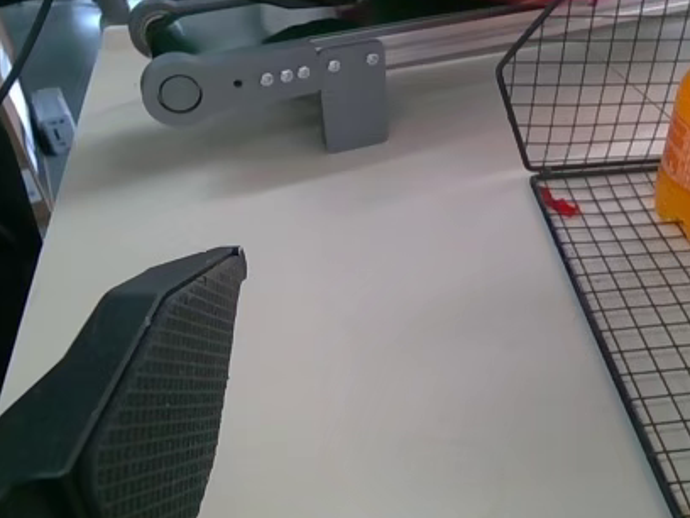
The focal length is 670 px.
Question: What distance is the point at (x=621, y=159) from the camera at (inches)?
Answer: Somewhere near 15.3 inches.

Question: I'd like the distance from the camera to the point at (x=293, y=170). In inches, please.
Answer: Around 16.5 inches.

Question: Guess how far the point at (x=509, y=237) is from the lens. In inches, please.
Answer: Close to 13.7 inches.

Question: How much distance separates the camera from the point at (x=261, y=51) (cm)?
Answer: The camera is 38.2 centimeters from the point at (x=261, y=51).

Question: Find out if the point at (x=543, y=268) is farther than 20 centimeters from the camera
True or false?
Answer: True.

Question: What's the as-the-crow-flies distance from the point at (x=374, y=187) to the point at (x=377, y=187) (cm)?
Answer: The distance is about 0.2 centimeters.

